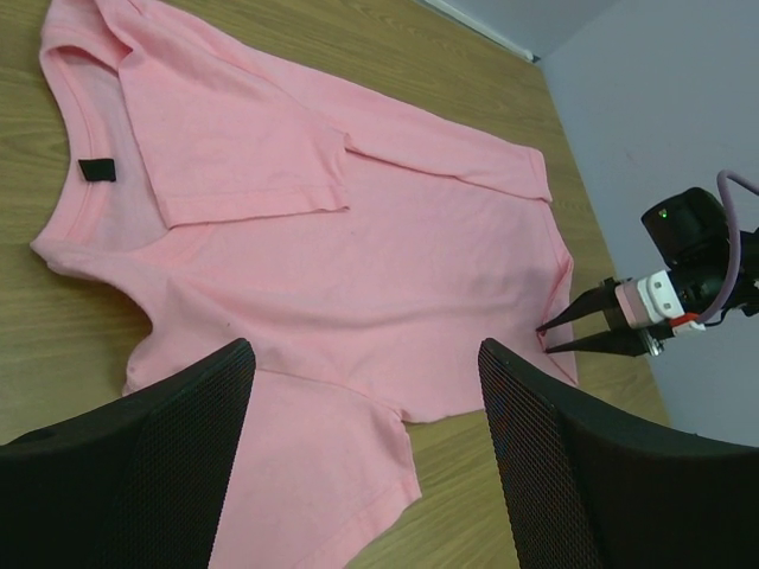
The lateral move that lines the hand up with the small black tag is 17.6 centimetres left.
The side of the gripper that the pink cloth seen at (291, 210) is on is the left.
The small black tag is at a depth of 29.8 centimetres.
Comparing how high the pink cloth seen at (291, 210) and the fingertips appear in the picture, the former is higher.
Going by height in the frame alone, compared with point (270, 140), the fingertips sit lower.
